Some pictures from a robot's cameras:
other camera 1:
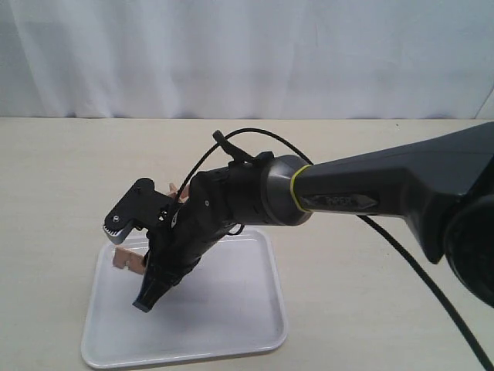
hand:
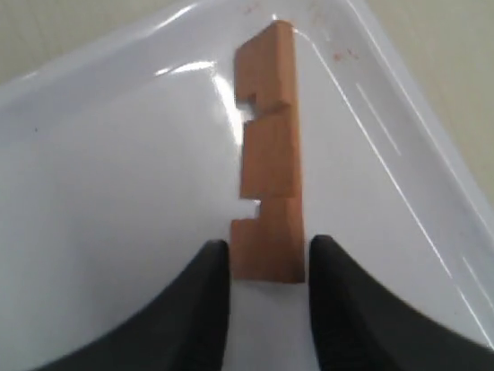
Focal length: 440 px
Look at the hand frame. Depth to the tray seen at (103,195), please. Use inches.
5.7 in

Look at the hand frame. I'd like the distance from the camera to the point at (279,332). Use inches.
5.6 in

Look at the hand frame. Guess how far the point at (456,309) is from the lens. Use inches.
5.7 in

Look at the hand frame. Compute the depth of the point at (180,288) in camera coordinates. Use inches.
3.5 in

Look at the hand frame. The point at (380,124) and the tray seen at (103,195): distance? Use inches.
3.8 in

